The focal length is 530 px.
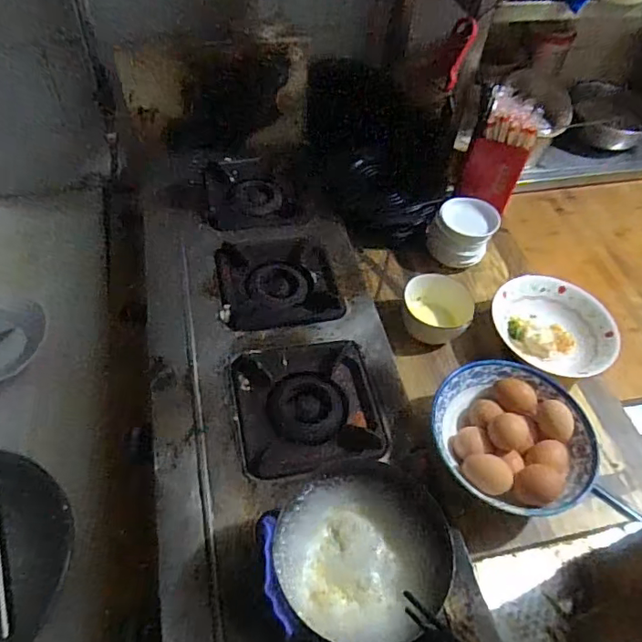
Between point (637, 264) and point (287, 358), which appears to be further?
point (637, 264)

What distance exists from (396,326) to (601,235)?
1.707 feet

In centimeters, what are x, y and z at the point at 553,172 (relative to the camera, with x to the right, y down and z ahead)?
(50.3, -32.1, 114.2)

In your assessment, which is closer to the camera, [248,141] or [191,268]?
[191,268]

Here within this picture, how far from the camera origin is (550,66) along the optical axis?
3.627 ft

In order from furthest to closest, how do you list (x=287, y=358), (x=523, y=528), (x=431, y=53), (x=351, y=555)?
(x=431, y=53), (x=287, y=358), (x=523, y=528), (x=351, y=555)

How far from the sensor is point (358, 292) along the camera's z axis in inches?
30.86

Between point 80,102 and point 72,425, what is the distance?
1.967 feet

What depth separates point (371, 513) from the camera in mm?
536

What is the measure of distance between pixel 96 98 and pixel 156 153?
18.6cm

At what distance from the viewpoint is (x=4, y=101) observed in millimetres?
941

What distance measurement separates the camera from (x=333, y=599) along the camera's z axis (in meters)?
0.484

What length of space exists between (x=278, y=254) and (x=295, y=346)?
6.80 inches

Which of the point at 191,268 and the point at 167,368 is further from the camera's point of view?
the point at 191,268

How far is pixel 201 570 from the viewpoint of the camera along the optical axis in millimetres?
526

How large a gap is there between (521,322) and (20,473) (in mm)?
712

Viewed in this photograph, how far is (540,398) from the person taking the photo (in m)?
0.665

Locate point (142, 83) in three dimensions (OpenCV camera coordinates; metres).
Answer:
(-0.306, -0.408, 0.905)

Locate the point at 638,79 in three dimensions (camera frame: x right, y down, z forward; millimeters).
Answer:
(704, -534, 1165)

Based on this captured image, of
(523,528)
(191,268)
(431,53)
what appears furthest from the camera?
(431,53)

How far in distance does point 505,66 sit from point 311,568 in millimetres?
1034

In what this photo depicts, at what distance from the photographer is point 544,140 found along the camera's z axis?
1077 millimetres

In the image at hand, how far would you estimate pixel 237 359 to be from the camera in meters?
0.692
